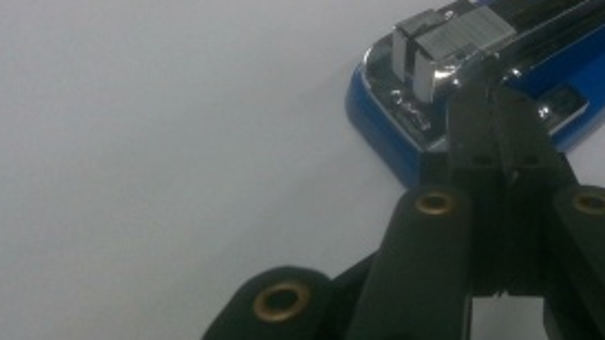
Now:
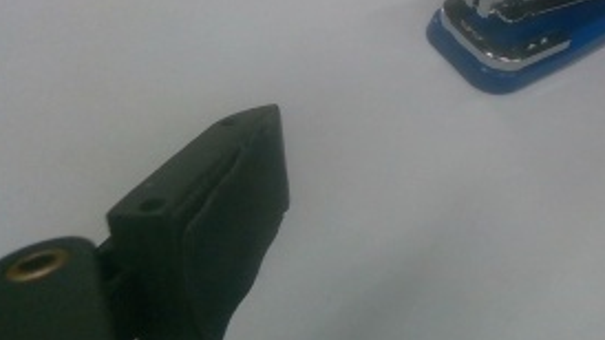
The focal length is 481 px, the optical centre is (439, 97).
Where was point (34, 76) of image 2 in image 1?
out of view
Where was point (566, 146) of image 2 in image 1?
hidden
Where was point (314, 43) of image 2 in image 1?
[157, 151]
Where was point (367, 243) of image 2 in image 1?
out of view
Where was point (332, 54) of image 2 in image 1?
[184, 171]
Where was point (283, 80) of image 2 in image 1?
[89, 243]
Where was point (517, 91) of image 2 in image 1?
hidden
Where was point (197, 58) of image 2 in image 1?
out of view
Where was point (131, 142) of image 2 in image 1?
out of view
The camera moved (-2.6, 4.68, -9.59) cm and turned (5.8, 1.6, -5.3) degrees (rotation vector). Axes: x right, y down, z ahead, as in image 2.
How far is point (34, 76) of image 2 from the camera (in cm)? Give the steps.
Same point in image 1: out of view, so can't triangulate
Estimated depth ≈ 18.9 cm
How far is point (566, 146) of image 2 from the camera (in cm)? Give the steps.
Same point in image 1: hidden, so can't triangulate
Estimated depth ≈ 20.4 cm
